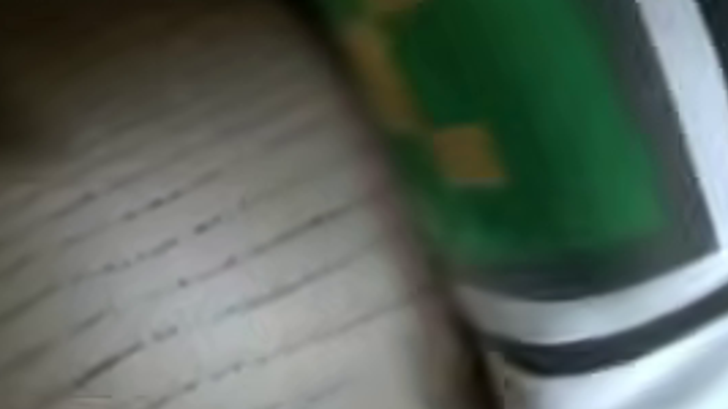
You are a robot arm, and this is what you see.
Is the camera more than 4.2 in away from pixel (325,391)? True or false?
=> true
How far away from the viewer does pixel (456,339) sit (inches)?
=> approximately 6.6 in
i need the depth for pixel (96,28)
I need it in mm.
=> approximately 131 mm
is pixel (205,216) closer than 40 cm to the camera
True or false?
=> true
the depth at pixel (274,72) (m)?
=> approximately 0.141 m
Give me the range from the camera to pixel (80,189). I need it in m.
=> approximately 0.139 m
